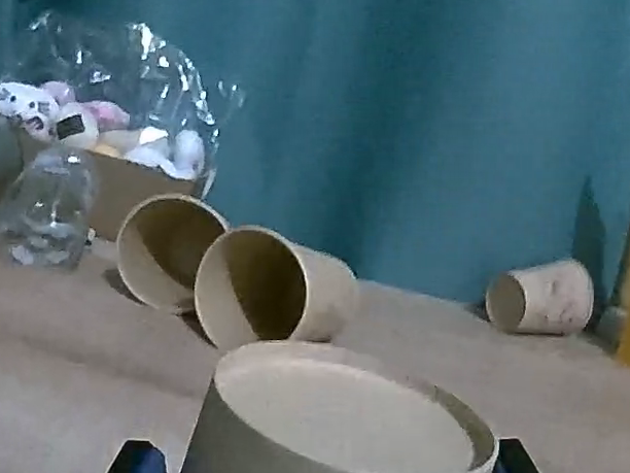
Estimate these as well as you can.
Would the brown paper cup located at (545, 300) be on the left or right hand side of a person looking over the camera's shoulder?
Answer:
right
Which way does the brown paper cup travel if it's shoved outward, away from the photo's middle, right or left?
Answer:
right
